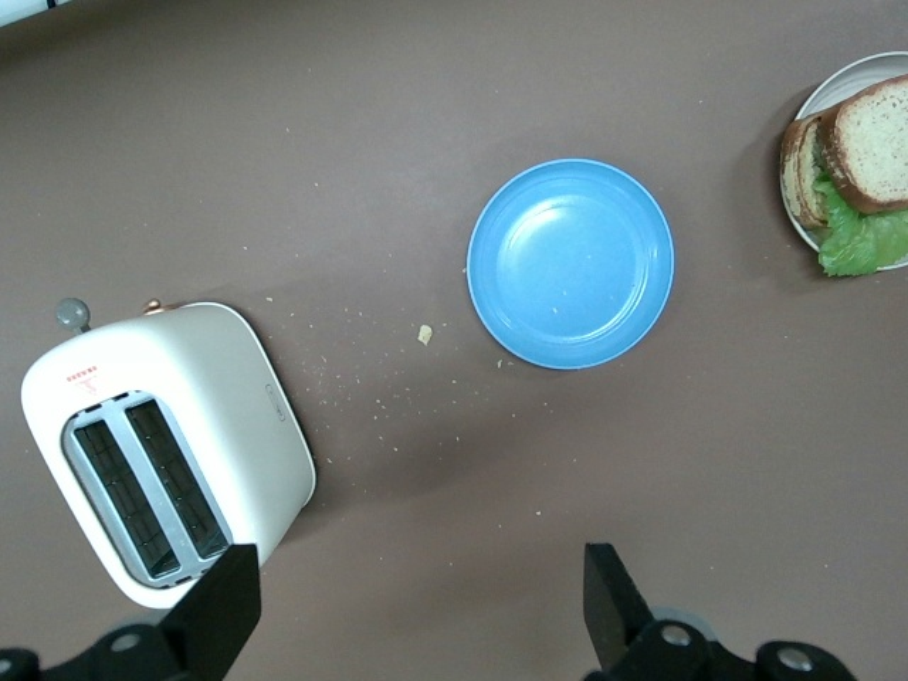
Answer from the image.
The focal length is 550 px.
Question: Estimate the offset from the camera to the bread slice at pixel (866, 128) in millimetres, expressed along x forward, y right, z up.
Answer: (470, 351, 188)

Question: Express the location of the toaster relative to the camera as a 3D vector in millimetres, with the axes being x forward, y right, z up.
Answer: (431, -234, -60)

